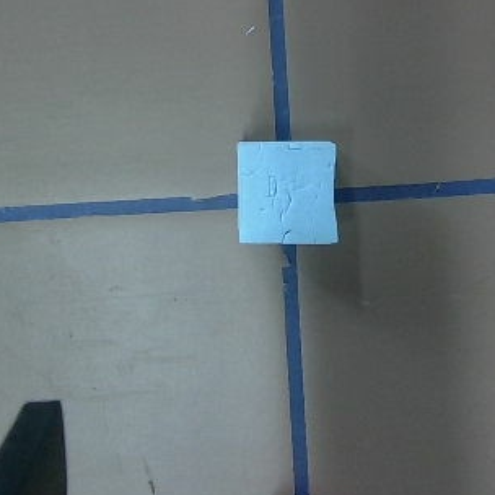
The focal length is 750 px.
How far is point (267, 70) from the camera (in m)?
0.506
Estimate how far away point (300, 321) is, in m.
0.513
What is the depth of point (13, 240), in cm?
51.8
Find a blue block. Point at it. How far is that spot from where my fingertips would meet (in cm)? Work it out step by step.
Where the fingertips would meet: at (289, 413), depth ≈ 16.0 cm
Blue block: at (285, 179), depth ≈ 44.9 cm
Ahead = object depth - fingertip depth = 44.9 - 16.0 = 28.9 cm
Right of the fingertips ≈ 2.0 cm
Down from the fingertips ≈ -3.6 cm
Total distance = √(ahead² + right² + down²) = √(28.9² + 2.0² + (-3.6)²) = 29.2 cm
